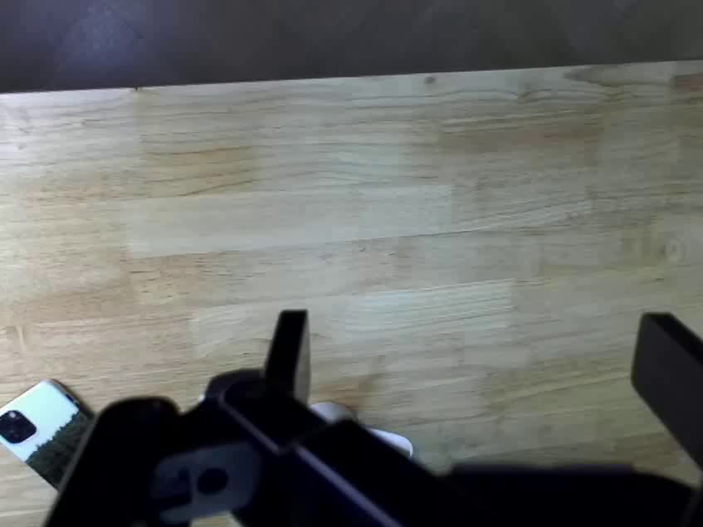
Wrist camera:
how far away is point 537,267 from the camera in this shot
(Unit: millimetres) 572 millimetres from the camera.
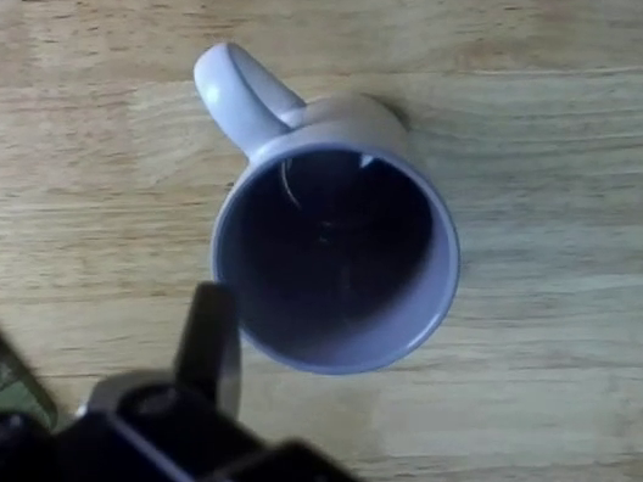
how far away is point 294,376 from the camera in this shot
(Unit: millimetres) 461 millimetres from the camera.
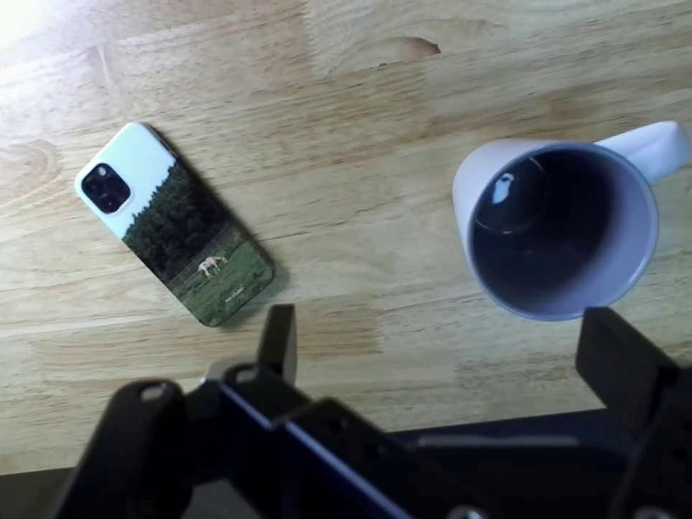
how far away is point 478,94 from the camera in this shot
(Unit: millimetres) 346 millimetres from the camera.
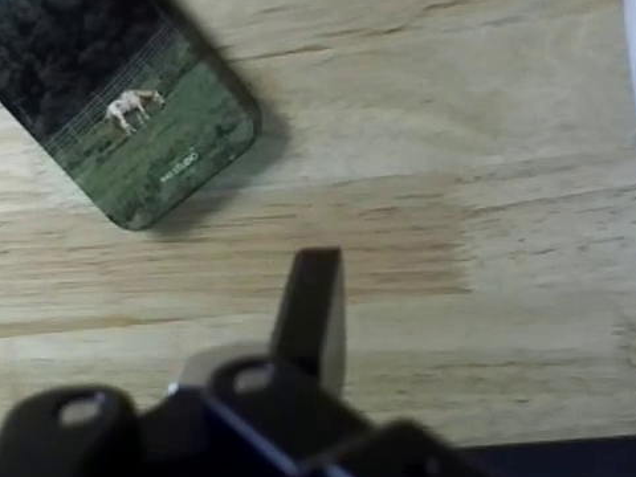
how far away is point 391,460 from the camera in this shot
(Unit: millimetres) 95 millimetres from the camera.
